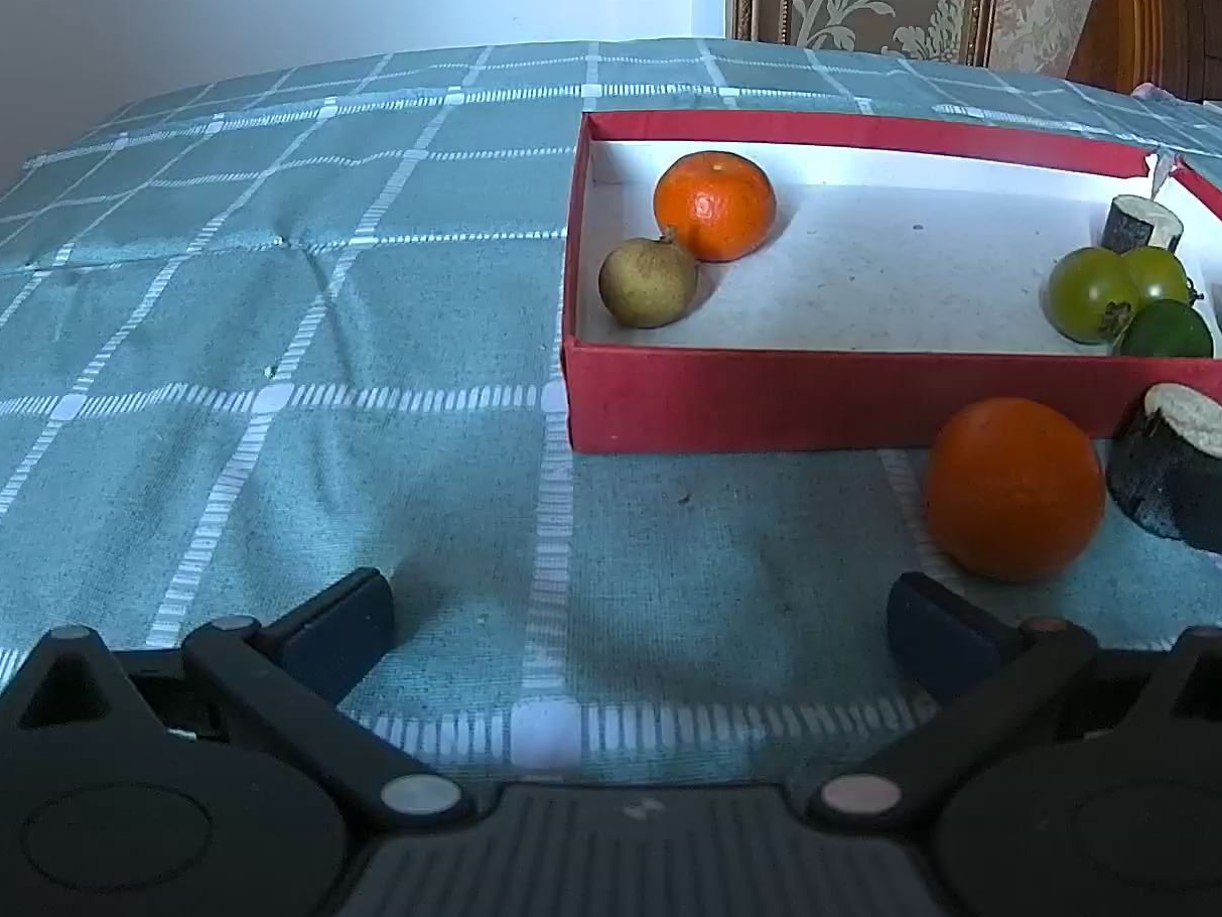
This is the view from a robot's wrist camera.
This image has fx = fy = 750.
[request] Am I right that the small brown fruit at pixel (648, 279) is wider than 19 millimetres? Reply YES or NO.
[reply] YES
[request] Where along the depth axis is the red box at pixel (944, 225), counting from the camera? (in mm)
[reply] about 304 millimetres
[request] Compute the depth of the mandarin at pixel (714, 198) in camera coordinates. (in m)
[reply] about 0.256 metres
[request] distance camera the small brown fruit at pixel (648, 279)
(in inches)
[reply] about 8.8 inches
